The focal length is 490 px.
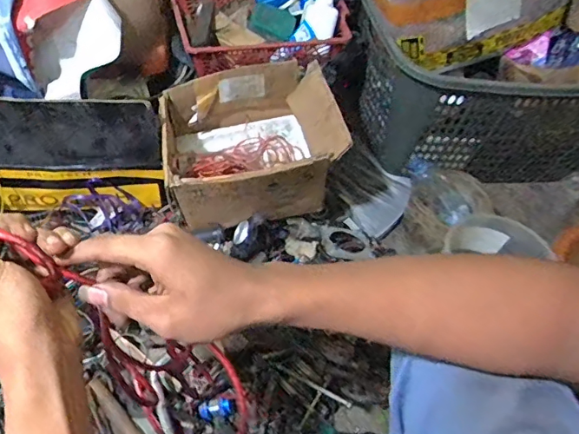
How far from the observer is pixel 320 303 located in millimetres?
366

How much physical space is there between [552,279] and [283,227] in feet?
1.995

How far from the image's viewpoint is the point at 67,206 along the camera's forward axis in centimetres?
96.3

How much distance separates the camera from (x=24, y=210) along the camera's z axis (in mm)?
972

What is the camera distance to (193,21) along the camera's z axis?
0.983m

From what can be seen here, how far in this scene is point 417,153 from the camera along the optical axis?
42.24 inches

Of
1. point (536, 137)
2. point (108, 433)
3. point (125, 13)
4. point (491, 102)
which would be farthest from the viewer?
point (536, 137)

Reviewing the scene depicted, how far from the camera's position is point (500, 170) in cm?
114.2

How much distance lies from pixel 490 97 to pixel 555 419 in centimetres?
63.2

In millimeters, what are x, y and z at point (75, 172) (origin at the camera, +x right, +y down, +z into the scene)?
(-419, -87, 902)

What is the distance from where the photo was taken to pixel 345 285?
0.378 metres

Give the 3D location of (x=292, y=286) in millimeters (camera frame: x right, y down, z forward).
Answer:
(0, 49, 367)

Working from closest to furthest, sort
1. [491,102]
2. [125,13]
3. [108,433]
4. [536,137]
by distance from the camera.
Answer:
[108,433] < [125,13] < [491,102] < [536,137]

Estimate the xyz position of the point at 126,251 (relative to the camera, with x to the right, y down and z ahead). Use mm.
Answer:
(-114, 24, 332)

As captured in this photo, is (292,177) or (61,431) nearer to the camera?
(61,431)

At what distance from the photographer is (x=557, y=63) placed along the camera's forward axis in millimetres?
1003

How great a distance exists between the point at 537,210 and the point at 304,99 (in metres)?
0.631

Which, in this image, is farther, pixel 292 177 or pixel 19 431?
pixel 292 177

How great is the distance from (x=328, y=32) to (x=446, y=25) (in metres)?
0.211

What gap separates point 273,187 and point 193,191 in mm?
148

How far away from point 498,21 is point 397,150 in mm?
307

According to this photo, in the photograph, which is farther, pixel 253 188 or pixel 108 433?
pixel 253 188

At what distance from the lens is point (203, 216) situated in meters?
0.895
